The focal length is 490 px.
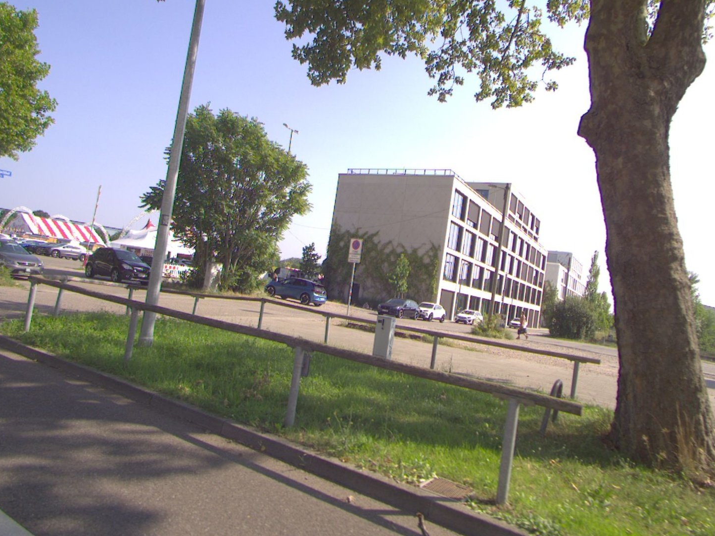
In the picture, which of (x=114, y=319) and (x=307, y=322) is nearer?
(x=114, y=319)

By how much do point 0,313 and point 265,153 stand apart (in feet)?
56.1

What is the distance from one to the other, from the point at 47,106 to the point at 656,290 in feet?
90.4

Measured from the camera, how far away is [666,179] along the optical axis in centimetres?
513

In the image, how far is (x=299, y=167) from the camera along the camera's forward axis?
26.5 metres

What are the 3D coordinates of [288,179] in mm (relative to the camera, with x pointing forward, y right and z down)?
(26827, -3738, -4648)

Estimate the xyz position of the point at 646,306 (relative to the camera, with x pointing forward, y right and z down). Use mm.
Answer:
(4911, 2944, 383)

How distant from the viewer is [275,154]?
25.9m

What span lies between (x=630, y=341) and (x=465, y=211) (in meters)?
50.9

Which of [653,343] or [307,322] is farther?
[307,322]

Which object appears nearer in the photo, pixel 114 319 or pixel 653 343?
pixel 653 343

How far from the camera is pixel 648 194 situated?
5.06 meters

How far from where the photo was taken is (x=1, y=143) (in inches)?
863

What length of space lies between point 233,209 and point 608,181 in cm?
2424

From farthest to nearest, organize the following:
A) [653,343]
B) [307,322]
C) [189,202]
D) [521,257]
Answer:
[521,257]
[189,202]
[307,322]
[653,343]

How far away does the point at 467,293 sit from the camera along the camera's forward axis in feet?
189

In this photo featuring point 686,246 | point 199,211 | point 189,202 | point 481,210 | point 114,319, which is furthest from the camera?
point 481,210

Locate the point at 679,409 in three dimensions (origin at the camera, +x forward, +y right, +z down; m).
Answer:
(4.68, 3.14, 1.33)

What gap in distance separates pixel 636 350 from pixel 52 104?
91.4ft

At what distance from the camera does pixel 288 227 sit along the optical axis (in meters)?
27.7

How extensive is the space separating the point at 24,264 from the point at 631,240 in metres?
20.8

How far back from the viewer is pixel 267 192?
24826 millimetres

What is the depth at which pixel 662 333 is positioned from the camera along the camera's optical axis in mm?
4833
